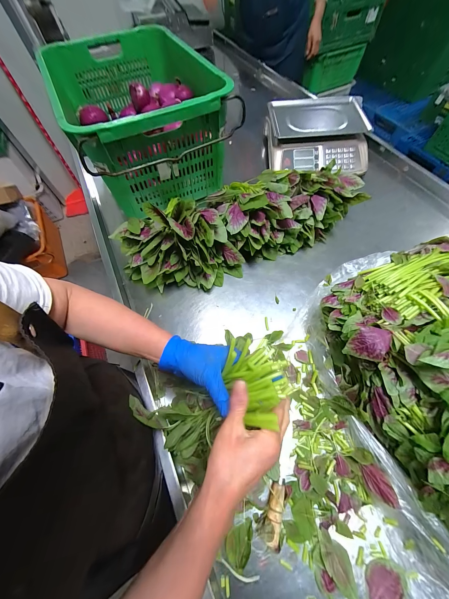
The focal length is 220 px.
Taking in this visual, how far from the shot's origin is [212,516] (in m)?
0.213

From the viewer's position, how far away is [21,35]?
104.2 centimetres

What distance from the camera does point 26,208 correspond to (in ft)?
4.556

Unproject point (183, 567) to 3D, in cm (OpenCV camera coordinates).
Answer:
(-3.7, 24.5, 20.2)

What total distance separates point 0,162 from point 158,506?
76.07 inches

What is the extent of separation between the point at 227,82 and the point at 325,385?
742mm

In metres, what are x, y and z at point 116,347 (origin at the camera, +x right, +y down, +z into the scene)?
(-0.164, 0.074, 0.336)

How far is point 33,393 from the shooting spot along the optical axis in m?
0.201

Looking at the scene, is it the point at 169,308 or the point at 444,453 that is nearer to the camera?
the point at 444,453

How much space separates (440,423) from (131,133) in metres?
0.774

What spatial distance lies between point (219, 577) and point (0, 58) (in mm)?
2097

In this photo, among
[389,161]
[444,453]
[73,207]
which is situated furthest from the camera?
[73,207]

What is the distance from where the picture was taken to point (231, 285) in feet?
2.051

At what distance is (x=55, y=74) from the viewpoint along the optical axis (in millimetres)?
720

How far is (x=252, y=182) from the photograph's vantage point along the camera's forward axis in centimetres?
67.7

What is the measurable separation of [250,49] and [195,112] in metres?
1.224

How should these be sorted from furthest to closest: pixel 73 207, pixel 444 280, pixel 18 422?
pixel 73 207 → pixel 444 280 → pixel 18 422

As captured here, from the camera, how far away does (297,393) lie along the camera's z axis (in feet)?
1.620

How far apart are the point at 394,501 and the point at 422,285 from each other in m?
0.370

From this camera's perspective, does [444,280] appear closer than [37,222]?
Yes

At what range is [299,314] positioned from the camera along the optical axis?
1.864 feet

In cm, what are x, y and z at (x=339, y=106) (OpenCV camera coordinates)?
(45.2, -75.5, 86.3)

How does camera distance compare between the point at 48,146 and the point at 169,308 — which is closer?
the point at 169,308
